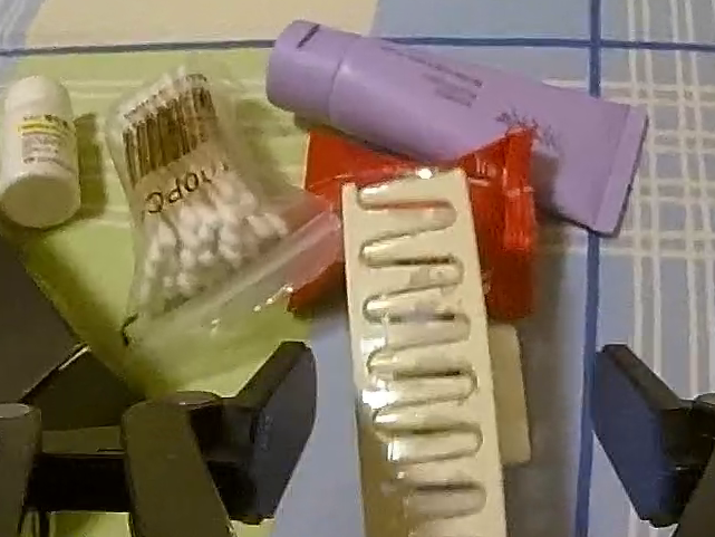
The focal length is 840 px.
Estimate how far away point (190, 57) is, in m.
0.285
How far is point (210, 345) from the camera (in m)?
0.221
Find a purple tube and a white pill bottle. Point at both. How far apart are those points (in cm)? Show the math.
Purple tube: at (394, 97), depth ≈ 23.6 cm
White pill bottle: at (40, 168), depth ≈ 23.4 cm
Difference across the image ≈ 11.1 cm
Depth difference = 23.6 - 23.4 = 0.2 cm
Straight-line distance = sqrt(difference across the image^2 + depth difference^2) = sqrt(11.1^2 + 0.2^2) = 11.1 cm
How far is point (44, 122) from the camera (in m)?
0.246
